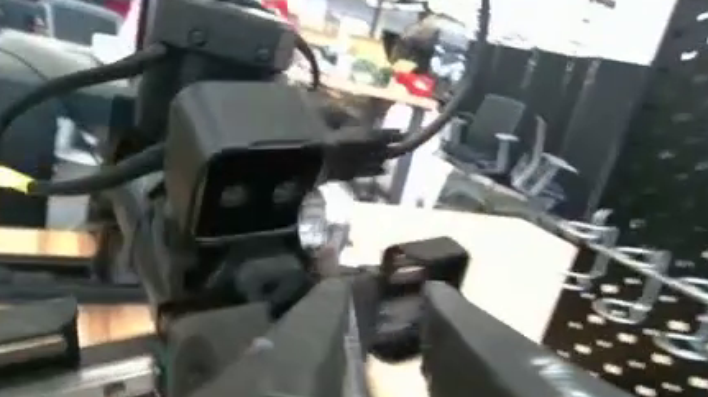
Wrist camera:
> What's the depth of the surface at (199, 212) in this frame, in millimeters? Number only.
178
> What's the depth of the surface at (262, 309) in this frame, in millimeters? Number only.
174
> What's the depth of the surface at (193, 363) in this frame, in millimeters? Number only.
163
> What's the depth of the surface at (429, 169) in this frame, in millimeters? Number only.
3206
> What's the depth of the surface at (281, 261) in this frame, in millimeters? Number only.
200
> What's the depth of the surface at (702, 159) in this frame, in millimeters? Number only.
350
